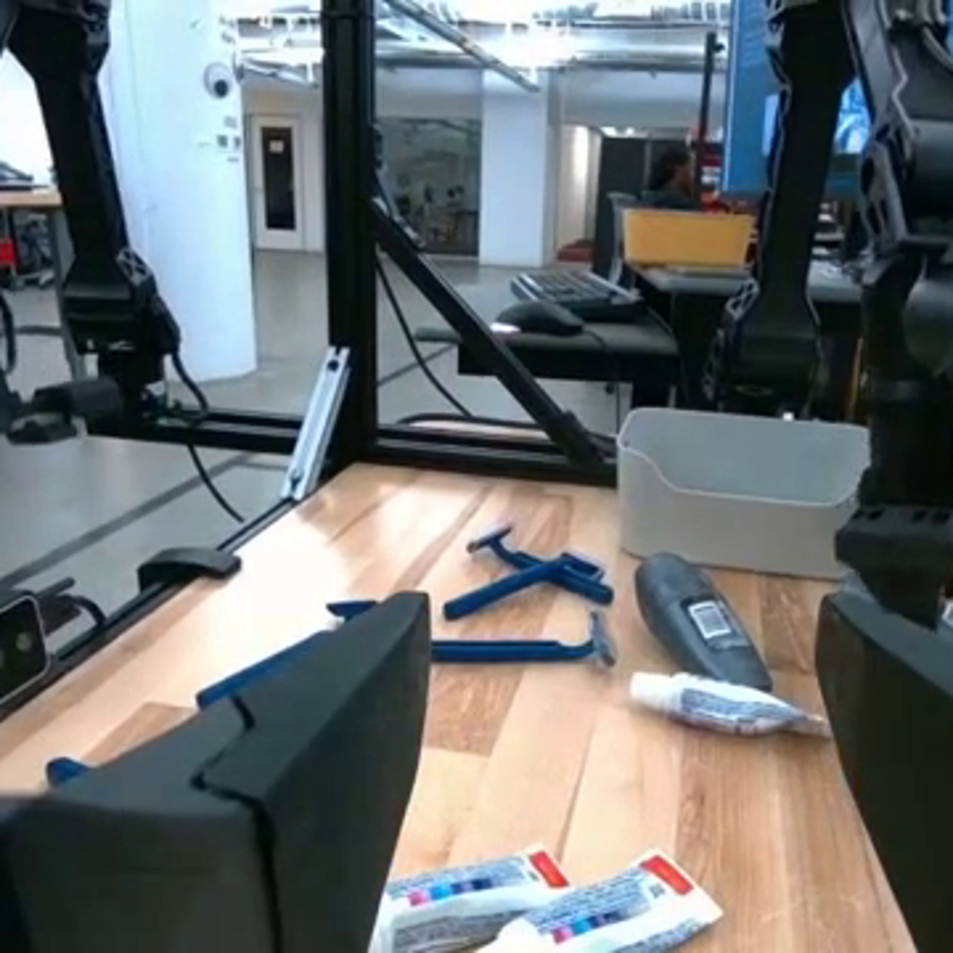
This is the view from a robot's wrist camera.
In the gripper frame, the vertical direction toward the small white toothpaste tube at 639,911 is down.
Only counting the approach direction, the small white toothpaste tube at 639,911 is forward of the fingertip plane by 13.0 cm.
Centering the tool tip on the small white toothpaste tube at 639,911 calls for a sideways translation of 2.2 cm right.
